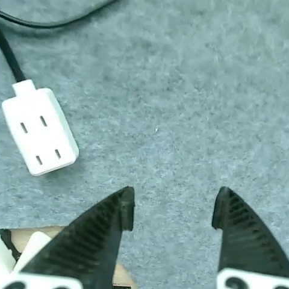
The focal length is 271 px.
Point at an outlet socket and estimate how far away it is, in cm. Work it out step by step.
Position in the image: (39, 129)
Endpoints: (20, 82), (56, 169)
Span in the image = √((56 − 20)² + (169 − 82)²) = 94 px
Real span ≈ 5.7 cm
Depth = focal length × real span ÷ span in the image = 271 × 5.7 ÷ 94 = 16.4 cm
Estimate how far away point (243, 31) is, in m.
0.18
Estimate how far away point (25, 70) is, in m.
0.17
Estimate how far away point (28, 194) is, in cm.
18.9
